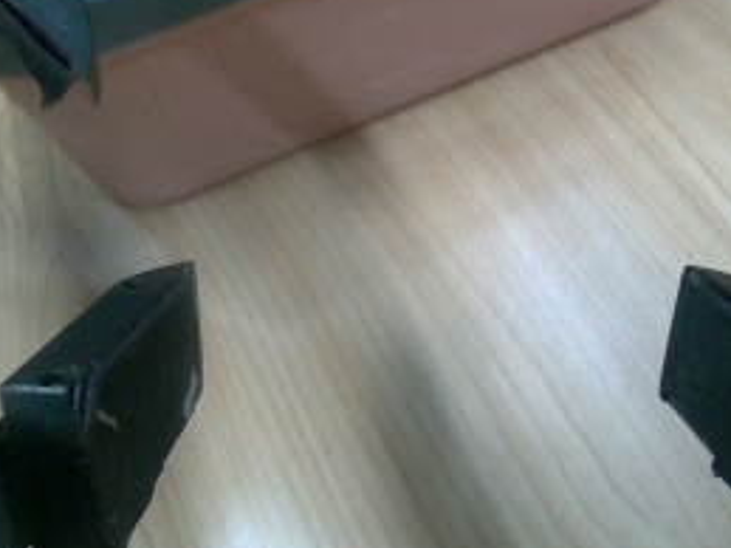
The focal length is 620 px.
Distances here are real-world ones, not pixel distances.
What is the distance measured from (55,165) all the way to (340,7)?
5.44 inches

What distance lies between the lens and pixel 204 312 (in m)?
0.204

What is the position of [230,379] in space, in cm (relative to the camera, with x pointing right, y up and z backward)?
(-4.2, -3.3, -19.1)

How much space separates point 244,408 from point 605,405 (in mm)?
105

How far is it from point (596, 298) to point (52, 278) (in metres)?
0.186

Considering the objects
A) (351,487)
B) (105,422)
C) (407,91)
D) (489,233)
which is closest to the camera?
(105,422)

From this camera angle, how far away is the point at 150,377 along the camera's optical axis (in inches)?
2.99

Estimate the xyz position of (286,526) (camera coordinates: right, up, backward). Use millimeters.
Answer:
(-22, -69, -168)

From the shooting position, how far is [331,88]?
20.9 cm

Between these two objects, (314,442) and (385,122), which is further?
(385,122)

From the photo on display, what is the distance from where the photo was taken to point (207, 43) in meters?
0.172

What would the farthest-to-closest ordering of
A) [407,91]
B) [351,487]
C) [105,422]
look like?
[407,91]
[351,487]
[105,422]

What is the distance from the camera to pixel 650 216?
0.199 m

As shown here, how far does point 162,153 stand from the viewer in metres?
0.202

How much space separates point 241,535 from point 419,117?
0.156 m

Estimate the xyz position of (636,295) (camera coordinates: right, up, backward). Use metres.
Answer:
(0.083, -0.006, -0.186)

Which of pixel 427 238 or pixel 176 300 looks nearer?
pixel 176 300

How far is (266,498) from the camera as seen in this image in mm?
172

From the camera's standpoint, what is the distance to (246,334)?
19.8 cm

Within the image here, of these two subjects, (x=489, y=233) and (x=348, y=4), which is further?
(x=489, y=233)

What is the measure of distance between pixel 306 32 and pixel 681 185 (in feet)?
0.433

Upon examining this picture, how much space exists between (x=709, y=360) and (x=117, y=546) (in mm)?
77

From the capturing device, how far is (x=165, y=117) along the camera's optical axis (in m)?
0.189
